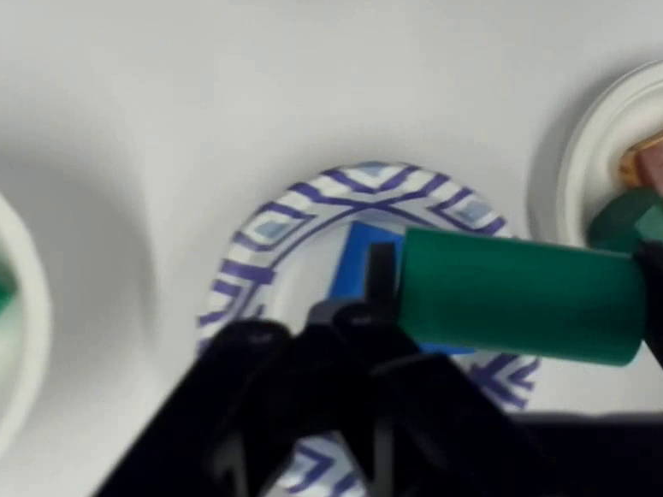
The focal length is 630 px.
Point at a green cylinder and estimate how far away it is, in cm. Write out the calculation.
Location: (515, 296)
Edge pixels: (515, 351), (528, 242)
Size in the image = sqrt((528 - 515)^2 + (351 - 242)^2) = 110 px
Physical size: about 2.8 cm
Distance = focal length * physical size / size in the image = 630 * 2.8 / 110 = 16.0 cm
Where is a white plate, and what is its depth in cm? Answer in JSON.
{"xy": [272, 281], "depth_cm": 29.2}
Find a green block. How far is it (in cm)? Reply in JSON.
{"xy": [636, 219], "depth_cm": 28.8}
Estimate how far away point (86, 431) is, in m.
0.287
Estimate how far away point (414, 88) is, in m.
0.310
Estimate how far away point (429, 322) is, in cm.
15.5
